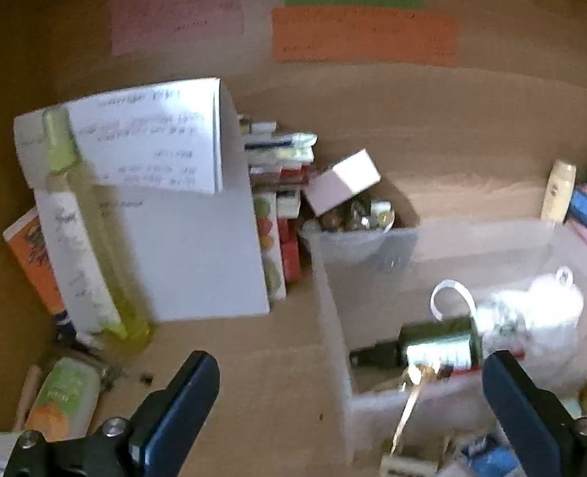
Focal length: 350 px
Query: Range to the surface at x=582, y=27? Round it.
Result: 29 centimeters
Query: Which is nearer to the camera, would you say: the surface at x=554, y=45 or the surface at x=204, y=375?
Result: the surface at x=204, y=375
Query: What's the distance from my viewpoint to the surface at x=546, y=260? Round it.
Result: 30 centimeters
